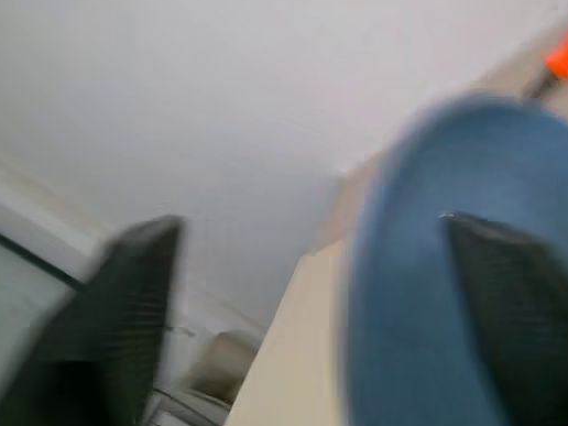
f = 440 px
From the look of it, the spot at pixel [193, 89] is 0.842 m from the camera.
The camera is separated from the spot at pixel [525, 248] by 0.077 m.
Seen from the camera, the spot at pixel [315, 109] lies further off than the spot at pixel [522, 187] by about 0.640 m.
Of the two, the spot at pixel [532, 277] and the spot at pixel [232, 71], the one nearest the camera is the spot at pixel [532, 277].
The Euclidean distance from the spot at pixel [525, 248] to the spot at pixel [315, 109] measures 0.746 m.
The spot at pixel [235, 85] sits 0.808 m from the camera.
Going straight from the spot at pixel [232, 71] to the spot at pixel [193, 89] covers 0.101 m.
The distance from the spot at pixel [532, 277] to the spot at pixel [522, 187] is 0.095 m.
